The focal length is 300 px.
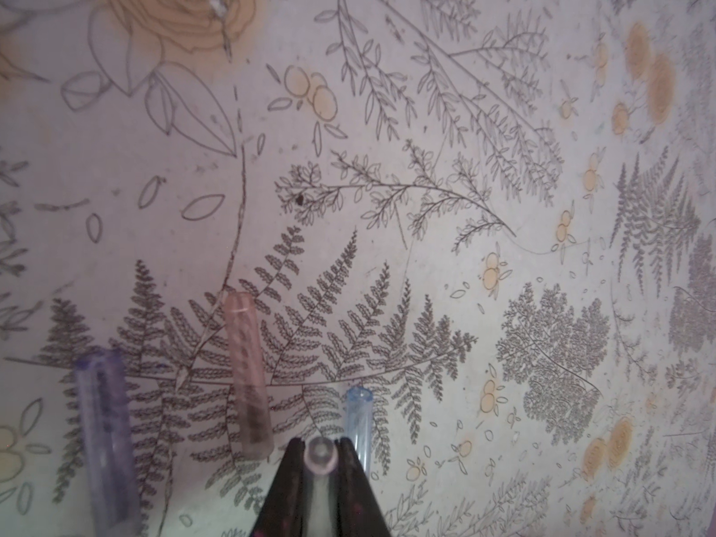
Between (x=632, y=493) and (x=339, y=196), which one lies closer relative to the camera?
(x=339, y=196)

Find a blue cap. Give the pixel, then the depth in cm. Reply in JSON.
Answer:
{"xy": [358, 418], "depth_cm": 11.1}

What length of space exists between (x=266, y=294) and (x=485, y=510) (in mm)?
165

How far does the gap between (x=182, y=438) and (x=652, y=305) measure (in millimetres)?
319

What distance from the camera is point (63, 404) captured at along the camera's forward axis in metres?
0.064

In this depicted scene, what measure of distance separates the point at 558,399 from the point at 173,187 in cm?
22.4

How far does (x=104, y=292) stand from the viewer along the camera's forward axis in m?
0.067

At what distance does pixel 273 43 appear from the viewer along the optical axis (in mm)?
85

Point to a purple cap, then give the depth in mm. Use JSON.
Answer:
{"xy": [100, 432], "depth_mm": 68}

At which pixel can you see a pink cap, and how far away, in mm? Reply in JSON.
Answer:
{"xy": [247, 371], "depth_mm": 88}

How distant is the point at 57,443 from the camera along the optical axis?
64mm

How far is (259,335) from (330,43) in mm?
88

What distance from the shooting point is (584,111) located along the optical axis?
17.4cm

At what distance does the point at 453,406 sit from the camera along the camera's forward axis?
0.141 m

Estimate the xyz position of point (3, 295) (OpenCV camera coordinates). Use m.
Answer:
(-0.078, 0.005, 0.057)

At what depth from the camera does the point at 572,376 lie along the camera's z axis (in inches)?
7.80

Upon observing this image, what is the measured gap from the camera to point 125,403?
71 mm

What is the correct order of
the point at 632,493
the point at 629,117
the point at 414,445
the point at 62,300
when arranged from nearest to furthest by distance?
the point at 62,300, the point at 414,445, the point at 629,117, the point at 632,493

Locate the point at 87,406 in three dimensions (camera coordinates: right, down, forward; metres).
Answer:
(-0.068, 0.032, 0.067)

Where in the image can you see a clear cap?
[320,458]

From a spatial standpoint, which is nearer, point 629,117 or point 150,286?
point 150,286
